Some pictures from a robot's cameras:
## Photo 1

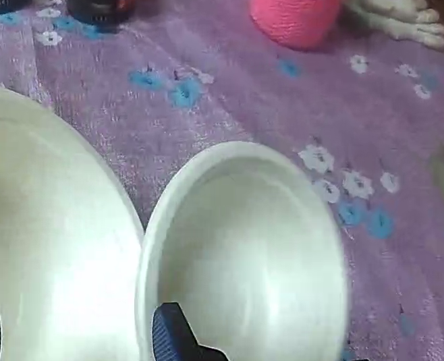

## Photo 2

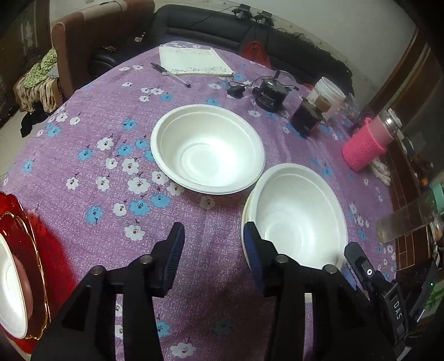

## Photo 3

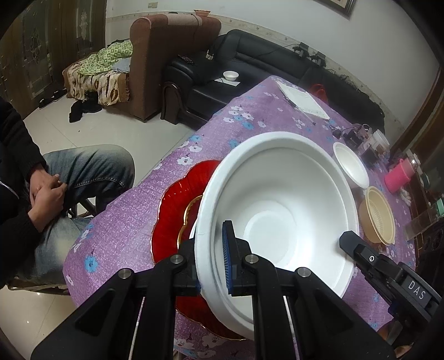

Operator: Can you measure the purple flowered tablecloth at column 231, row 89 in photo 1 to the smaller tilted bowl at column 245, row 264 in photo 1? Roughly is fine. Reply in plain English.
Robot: roughly 147 mm
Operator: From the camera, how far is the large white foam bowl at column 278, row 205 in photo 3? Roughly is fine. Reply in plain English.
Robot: Roughly 147 mm from the viewpoint.
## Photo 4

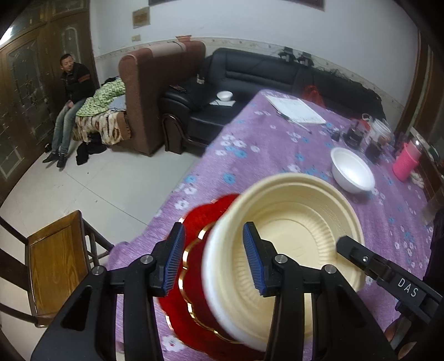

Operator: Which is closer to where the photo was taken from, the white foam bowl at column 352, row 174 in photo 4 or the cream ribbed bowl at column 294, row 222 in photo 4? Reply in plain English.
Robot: The cream ribbed bowl.
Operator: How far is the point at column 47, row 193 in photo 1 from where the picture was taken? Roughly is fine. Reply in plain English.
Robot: It's about 162 mm away.
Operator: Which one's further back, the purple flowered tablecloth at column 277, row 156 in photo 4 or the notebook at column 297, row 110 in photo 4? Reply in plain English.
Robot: That would be the notebook.
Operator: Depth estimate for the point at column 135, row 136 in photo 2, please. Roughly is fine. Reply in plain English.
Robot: I'd estimate 219 mm.
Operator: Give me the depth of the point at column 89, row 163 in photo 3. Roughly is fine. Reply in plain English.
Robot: Estimated at 379 mm.
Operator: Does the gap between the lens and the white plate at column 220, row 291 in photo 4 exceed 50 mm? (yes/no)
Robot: yes
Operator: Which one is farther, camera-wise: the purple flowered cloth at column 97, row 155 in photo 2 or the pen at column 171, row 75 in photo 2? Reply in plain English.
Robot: The pen is farther.
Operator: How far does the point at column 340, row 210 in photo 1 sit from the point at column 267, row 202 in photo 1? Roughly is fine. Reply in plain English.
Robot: About 100 mm apart.
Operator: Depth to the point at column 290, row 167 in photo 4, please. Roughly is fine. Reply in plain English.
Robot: Maybe 326 mm.
